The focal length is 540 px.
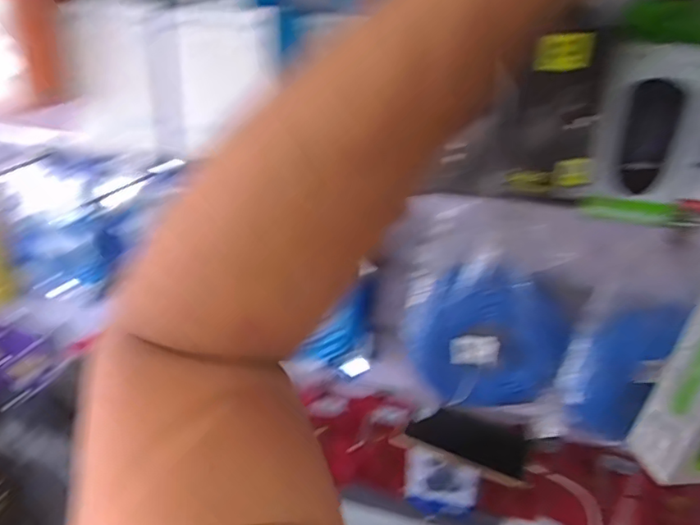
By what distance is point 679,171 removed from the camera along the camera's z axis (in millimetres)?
454

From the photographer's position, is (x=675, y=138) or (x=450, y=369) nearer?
(x=675, y=138)

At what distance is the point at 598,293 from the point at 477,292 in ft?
0.406

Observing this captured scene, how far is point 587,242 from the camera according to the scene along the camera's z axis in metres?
0.519

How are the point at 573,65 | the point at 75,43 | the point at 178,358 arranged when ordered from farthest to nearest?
the point at 75,43
the point at 573,65
the point at 178,358

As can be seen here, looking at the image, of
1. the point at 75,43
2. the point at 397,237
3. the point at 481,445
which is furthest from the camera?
the point at 481,445

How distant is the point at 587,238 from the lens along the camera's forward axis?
51.6cm

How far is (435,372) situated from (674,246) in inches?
11.47

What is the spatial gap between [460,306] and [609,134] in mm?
235

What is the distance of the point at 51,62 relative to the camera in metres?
0.508

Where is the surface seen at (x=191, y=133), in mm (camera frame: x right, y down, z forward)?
(-149, -122, 531)

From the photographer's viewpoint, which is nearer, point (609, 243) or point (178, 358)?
point (178, 358)

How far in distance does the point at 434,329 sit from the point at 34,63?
1.523ft

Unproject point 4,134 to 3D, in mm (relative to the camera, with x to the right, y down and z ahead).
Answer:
(-456, -170, 764)

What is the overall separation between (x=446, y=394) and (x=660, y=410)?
0.363 meters

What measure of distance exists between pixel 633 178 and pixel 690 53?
114 mm

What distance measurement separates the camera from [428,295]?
1.990ft

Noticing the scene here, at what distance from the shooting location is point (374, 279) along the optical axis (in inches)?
27.09

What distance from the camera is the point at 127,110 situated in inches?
20.29

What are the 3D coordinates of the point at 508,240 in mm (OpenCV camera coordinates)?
(164, -22, 550)

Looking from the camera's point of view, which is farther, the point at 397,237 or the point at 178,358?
the point at 397,237

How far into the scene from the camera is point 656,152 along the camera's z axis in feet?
1.479

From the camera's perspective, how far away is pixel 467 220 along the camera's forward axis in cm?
56.0
